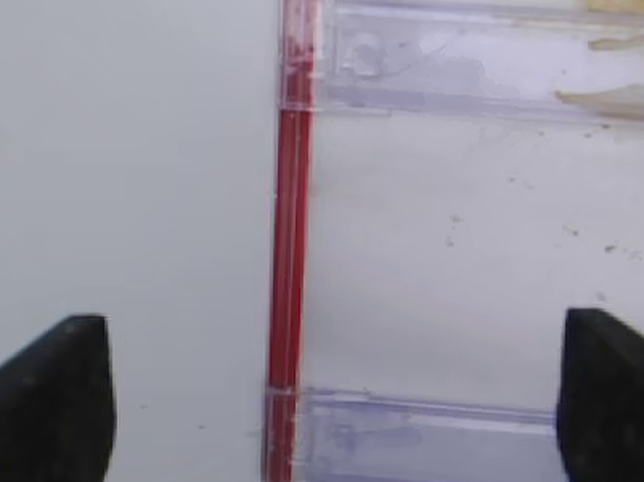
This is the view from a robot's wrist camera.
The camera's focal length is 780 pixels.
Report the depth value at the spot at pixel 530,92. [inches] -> 9.7 in.
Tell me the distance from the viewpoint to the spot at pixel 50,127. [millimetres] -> 262 mm.
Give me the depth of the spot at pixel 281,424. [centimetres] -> 28.9 cm.
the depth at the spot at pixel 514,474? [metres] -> 0.287 m.
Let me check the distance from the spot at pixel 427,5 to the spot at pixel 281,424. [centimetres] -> 15.5 cm.
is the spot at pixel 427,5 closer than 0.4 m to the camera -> Yes.
